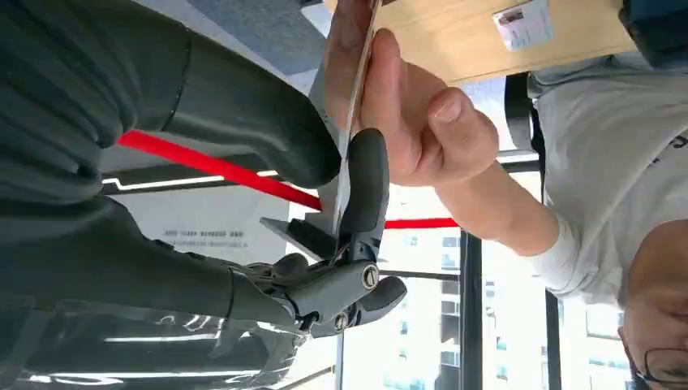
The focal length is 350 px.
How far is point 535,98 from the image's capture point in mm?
835

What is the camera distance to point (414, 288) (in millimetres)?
3256

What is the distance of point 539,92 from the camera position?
2.655ft

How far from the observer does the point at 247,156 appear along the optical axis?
336.0 cm

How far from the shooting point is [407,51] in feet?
1.539

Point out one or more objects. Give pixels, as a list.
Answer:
- thin card (341, 207)
